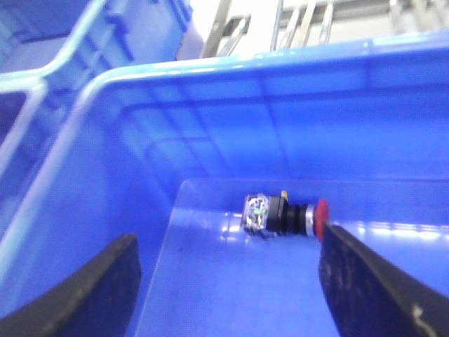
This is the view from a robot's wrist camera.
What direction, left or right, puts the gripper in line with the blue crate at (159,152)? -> left
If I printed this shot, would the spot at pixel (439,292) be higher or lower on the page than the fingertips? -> Lower
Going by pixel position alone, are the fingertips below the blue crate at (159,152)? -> Yes
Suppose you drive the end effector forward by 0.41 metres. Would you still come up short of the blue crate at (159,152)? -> No
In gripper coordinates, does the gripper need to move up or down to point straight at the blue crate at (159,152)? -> Down
